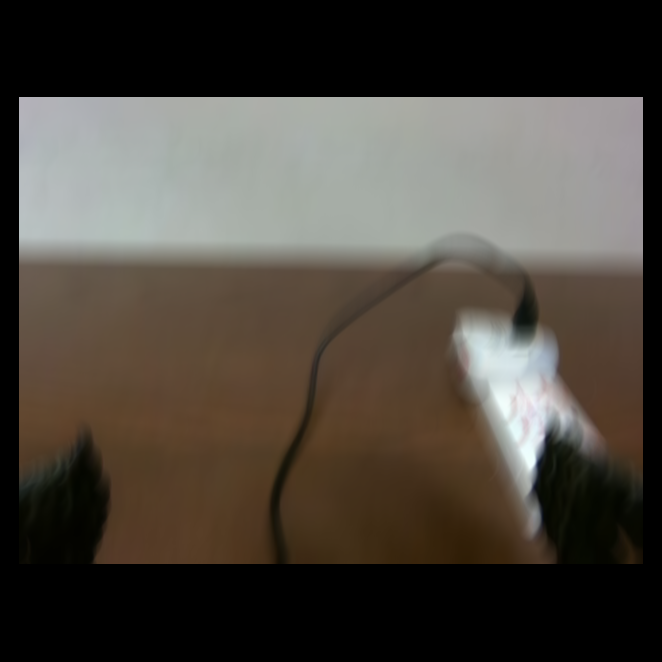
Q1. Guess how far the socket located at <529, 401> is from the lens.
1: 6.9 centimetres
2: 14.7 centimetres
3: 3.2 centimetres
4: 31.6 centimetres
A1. 4

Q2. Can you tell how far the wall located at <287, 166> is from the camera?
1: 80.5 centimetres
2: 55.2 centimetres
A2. 2

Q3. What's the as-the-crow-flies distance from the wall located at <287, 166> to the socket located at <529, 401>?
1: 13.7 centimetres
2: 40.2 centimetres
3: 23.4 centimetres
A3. 2

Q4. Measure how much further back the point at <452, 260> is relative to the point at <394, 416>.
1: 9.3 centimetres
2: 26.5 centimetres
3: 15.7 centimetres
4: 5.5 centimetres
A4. 2

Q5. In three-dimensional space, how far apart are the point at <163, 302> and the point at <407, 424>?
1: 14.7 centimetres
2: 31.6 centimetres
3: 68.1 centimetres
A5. 2

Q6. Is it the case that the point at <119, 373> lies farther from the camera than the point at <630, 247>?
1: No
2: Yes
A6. 1

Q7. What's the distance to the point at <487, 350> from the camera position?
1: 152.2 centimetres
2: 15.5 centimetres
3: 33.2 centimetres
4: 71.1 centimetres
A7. 3

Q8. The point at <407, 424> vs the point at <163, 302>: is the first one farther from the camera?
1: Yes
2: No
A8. 2

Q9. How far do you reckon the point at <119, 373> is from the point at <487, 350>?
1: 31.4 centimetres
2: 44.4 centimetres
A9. 1

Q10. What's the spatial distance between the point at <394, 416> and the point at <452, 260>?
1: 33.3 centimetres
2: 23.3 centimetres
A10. 1

